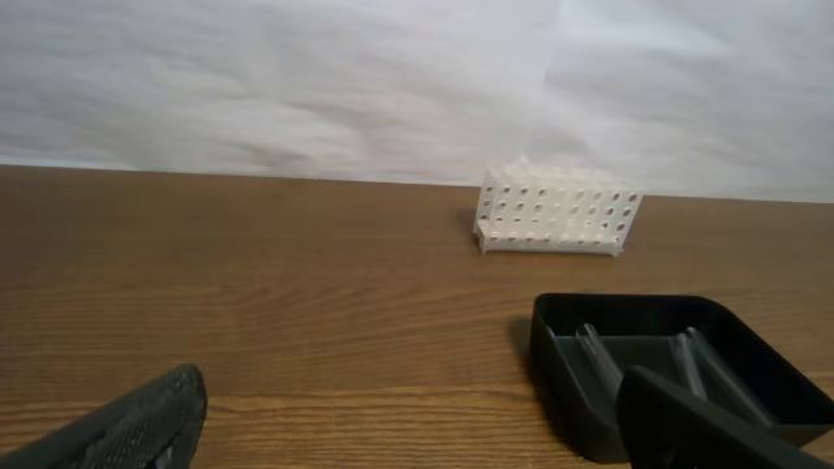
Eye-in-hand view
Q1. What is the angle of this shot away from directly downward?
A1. ~60°

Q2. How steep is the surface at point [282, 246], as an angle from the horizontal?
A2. ~0°

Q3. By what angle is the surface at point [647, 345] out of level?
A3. ~4°

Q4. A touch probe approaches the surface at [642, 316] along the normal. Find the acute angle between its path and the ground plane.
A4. ~7°

